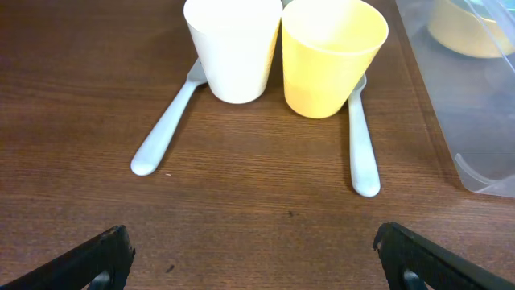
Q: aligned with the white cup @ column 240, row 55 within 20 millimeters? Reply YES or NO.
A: NO
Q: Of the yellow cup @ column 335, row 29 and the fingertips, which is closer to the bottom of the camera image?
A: the fingertips
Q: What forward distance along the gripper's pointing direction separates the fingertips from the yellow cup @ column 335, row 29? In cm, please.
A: roughly 17.4 centimeters
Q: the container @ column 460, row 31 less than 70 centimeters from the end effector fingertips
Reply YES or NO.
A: YES
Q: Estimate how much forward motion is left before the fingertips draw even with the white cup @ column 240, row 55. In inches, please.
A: roughly 5.4 inches
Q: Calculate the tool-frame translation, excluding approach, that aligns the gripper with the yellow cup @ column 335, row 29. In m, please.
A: right 0.066 meters and up 0.064 meters
